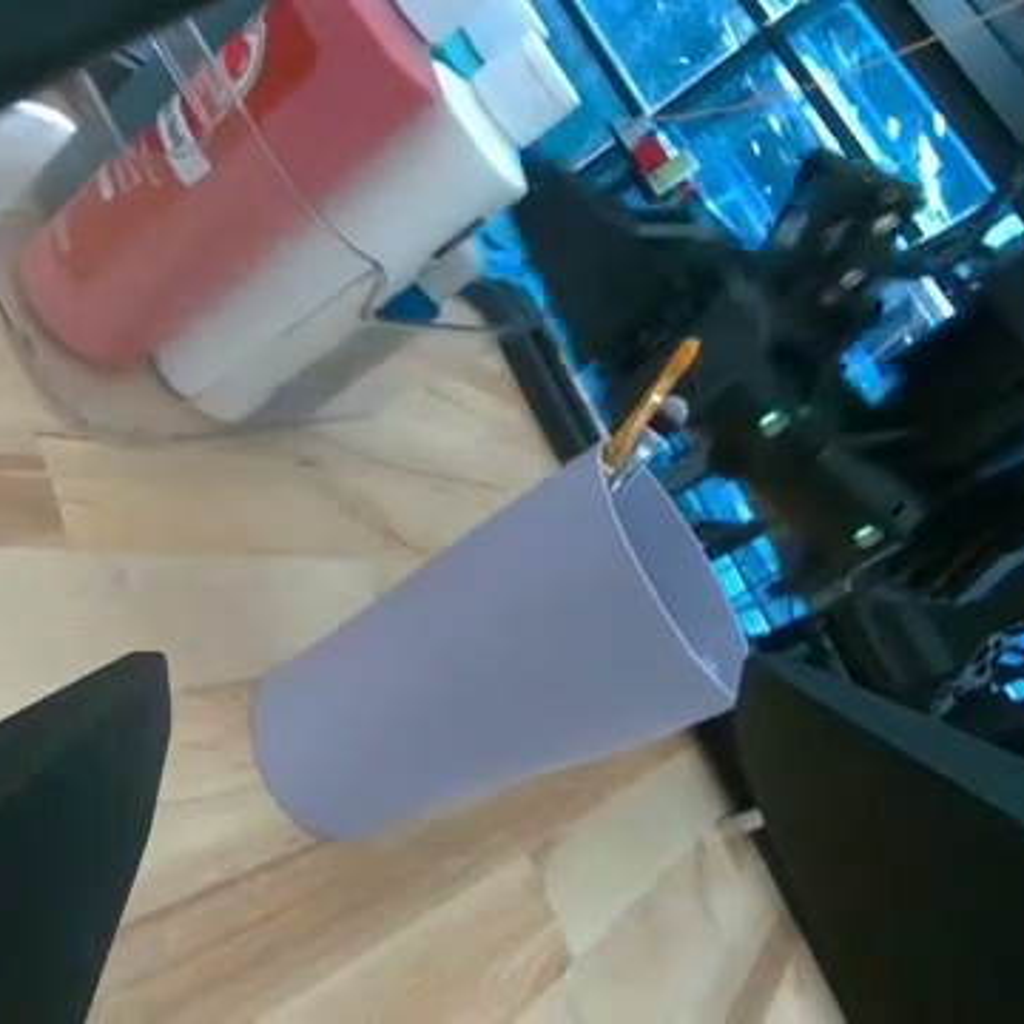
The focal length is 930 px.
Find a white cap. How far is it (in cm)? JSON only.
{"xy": [527, 89], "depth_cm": 27.1}
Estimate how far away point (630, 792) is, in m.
0.477
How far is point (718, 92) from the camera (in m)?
4.524
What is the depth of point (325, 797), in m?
0.267
